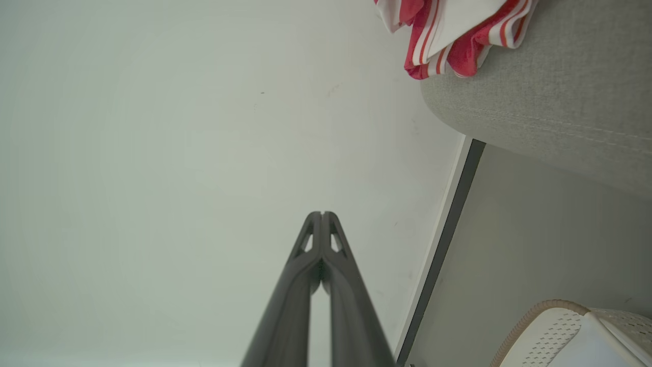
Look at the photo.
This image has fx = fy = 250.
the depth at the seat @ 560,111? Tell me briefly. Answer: Maybe 16 centimeters.
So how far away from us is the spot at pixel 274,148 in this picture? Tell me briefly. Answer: 63 centimeters from the camera.
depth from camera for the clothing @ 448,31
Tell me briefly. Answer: 19 centimeters.
